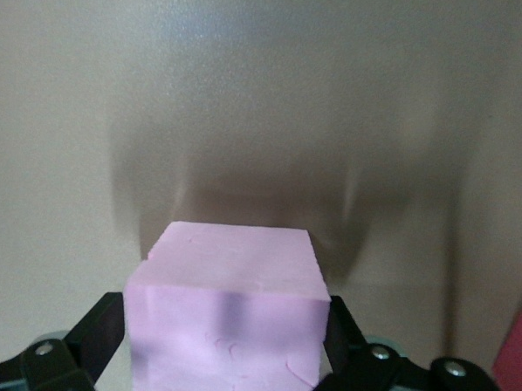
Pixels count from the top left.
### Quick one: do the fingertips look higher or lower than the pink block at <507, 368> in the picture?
In the picture, the fingertips appear higher than the pink block at <507, 368>.

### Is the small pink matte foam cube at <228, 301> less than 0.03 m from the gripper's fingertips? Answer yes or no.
no

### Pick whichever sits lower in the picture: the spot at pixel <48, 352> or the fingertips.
The spot at pixel <48, 352> is lower in the picture.

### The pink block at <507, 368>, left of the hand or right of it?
I'd say right.

